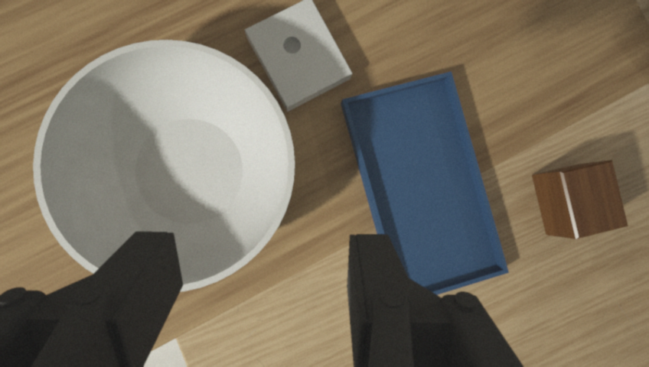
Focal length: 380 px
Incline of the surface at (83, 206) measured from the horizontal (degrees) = 59
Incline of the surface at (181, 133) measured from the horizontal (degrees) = 0
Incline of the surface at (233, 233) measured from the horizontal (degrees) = 39
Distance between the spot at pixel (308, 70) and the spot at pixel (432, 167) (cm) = 11.3
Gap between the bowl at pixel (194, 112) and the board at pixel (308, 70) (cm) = 1.9
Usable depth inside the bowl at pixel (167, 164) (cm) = 4.7
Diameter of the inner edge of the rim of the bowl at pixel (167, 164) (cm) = 13.8
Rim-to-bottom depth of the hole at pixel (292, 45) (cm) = 0.7
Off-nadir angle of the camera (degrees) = 5
